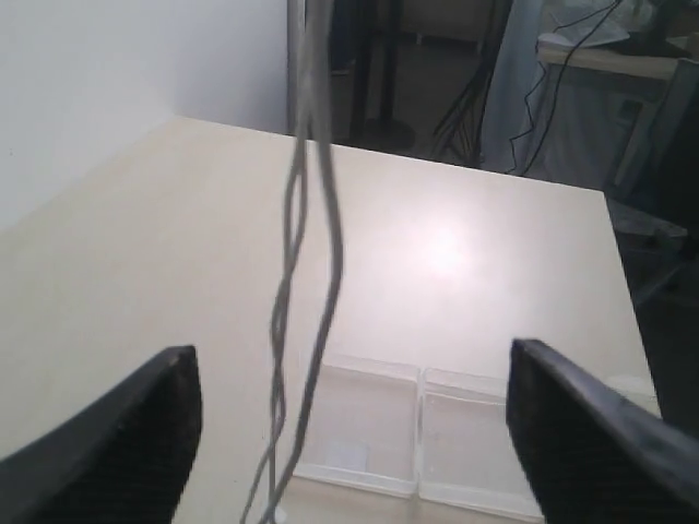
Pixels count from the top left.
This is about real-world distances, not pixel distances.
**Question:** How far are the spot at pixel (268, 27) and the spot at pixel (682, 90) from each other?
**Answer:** about 0.99 metres

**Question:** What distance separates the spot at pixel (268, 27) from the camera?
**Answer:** about 1.25 metres

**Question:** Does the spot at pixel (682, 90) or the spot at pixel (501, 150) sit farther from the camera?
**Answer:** the spot at pixel (501, 150)

